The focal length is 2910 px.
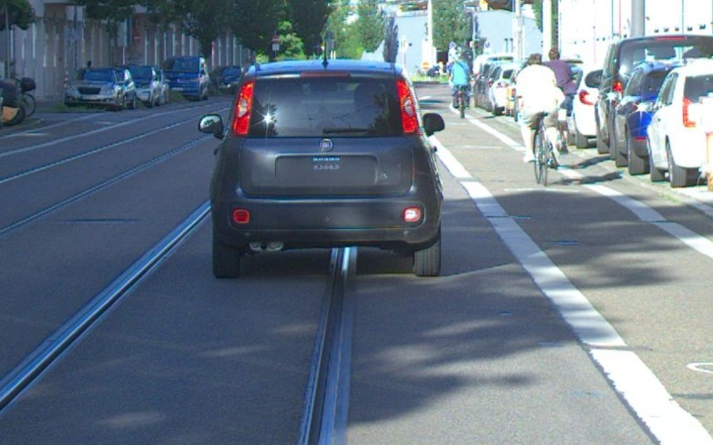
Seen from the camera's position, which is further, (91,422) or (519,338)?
(519,338)

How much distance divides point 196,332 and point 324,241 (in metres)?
4.24

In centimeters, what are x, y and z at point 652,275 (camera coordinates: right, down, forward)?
(206, 37, 2026)

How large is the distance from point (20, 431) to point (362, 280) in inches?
340

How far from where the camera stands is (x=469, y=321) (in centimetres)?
1641

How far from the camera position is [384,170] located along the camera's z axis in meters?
19.4

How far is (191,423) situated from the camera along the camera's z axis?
11943mm

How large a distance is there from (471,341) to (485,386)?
1994mm

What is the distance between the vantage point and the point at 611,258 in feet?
71.9

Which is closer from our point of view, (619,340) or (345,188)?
(619,340)

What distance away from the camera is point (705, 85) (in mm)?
34678

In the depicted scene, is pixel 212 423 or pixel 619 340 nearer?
pixel 212 423

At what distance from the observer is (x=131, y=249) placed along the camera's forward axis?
22400mm

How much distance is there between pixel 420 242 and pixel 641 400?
7.02 metres

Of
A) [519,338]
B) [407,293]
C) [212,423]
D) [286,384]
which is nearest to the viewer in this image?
[212,423]

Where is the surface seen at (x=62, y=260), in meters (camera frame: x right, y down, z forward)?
(-2.15, 0.27, 21.33)

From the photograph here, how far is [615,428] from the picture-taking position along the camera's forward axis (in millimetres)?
11918

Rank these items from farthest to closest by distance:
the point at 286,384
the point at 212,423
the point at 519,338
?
1. the point at 519,338
2. the point at 286,384
3. the point at 212,423

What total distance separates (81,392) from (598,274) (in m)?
7.79

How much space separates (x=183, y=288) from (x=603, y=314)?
3004 mm

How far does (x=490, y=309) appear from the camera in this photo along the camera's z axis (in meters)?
17.4

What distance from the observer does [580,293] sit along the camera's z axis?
1852 centimetres

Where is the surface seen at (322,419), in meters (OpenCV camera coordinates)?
(-0.14, 0.82, 12.18)
